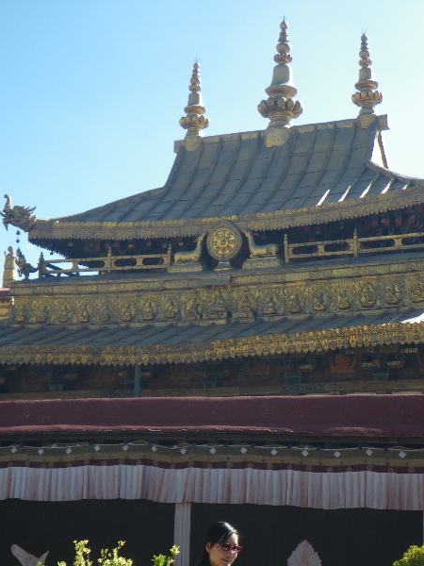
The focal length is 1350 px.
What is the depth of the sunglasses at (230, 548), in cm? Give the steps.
Opposite edges: (218, 545), (242, 549)
Actual size ≈ 11.4 cm
Size in pixels = √((242 − 218)² + (549 − 545)²) = 24 px
Depth = focal length × actual size ÷ size in pixels = 1350 × 11.4 ÷ 24 = 641.2 cm
